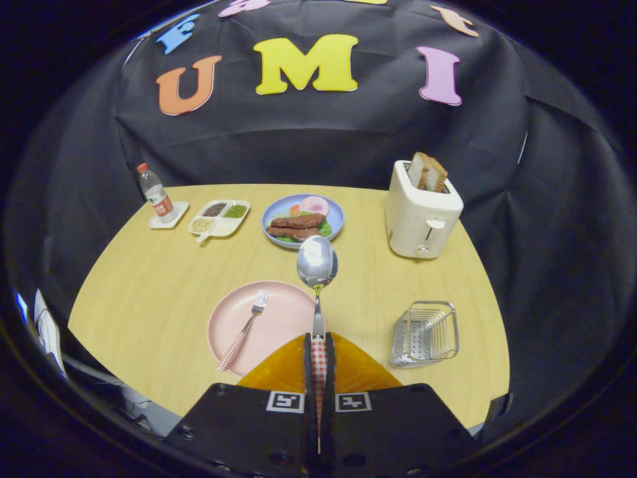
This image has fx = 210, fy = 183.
Quick one: depth of the surface at [308, 168] (centimetres)?

74.1

how far away is the surface at [476, 210] from the surface at [308, 168]
Give it in centimetres.

75.4

How far does the surface at [225, 305] lie from the point of view of this shot (centimetres)?

34.6

